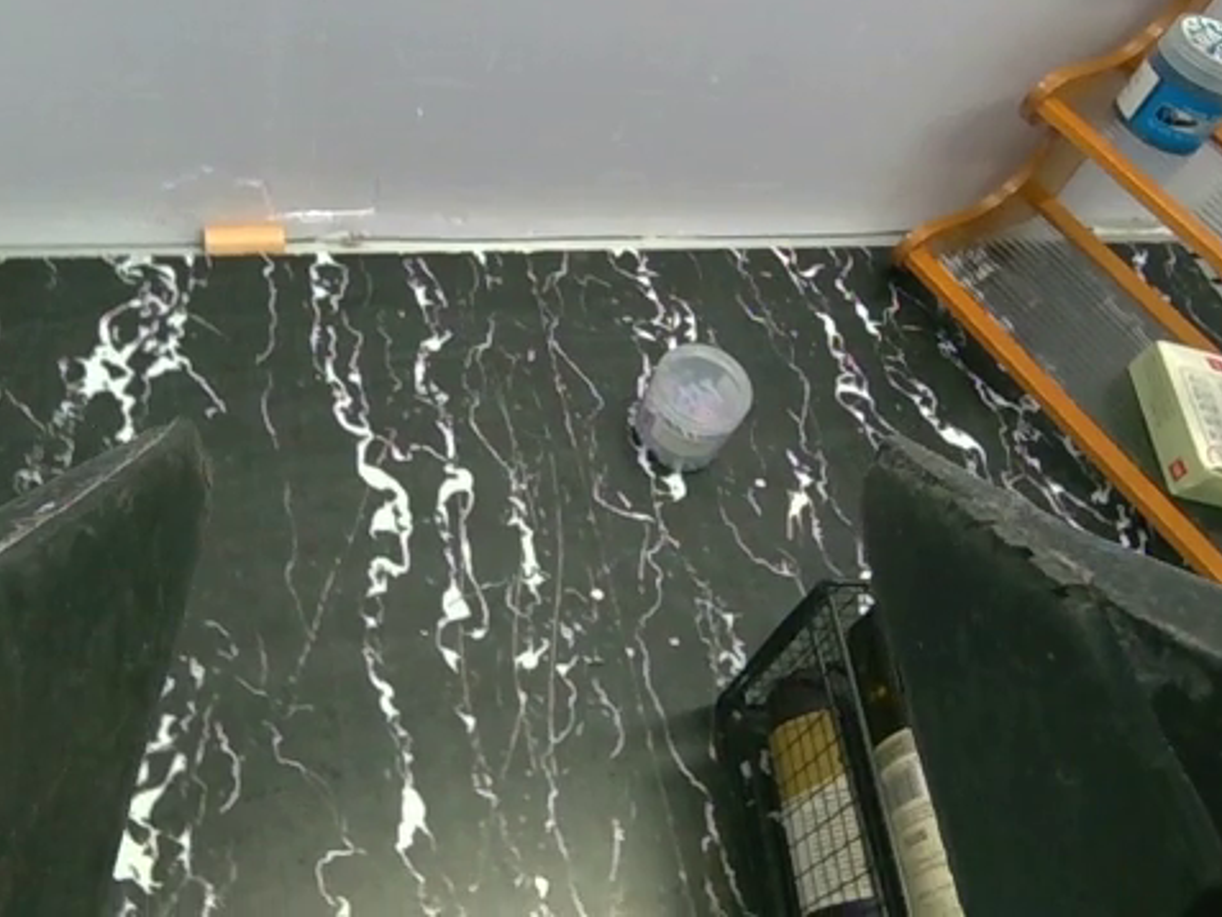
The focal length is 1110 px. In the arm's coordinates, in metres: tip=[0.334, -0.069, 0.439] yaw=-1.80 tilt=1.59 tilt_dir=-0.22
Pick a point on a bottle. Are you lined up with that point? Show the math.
Bottle: pixel (905, 838)
Where the gripper would land if lowered straight down: below the image
Gap right in the image: about 0.216 m
Gap up in the image: about 0.042 m
Image right, in the arm's axes = (cos(yaw), sin(yaw)) = (cos(-1.80), sin(-1.80)) = (-0.227, -0.974)
Image up, in the arm's axes = (-sin(yaw), cos(yaw)) = (0.974, -0.227)
Move = gap right * image right + gap up * image up = 0.216 * (-0.227, -0.974) + 0.042 * (0.974, -0.227) = (-0.008, -0.220) m
Goal = tip + move = (0.334, -0.069) + (-0.008, -0.220) = (0.326, -0.289) m
Length of the move = sqrt((-0.008)^2 + (-0.220)^2) = 0.220 m
Lined up (within 0.02 m)? 0.220 >= 0.02, so no
